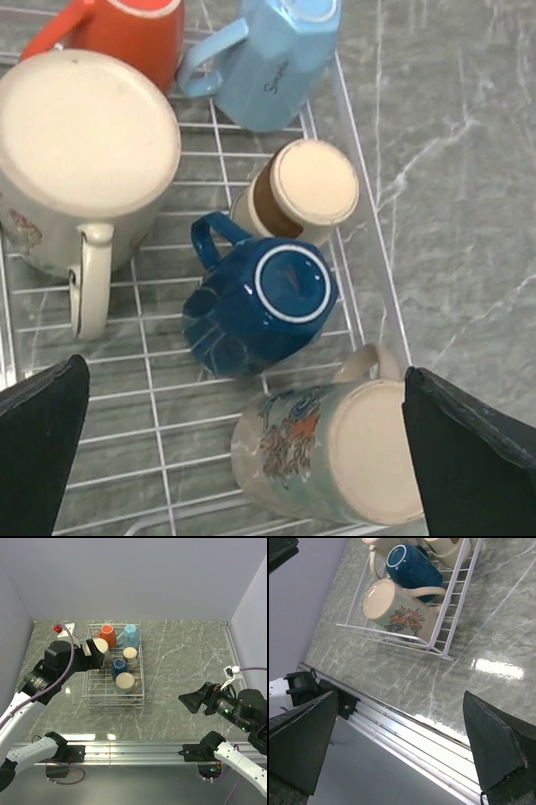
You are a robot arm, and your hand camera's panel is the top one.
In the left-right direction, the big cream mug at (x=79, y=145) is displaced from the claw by 3.8 in left.
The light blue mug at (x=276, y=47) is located 12.2 in from the end effector's fingertips.
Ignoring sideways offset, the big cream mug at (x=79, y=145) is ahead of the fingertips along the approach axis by 6.7 in.
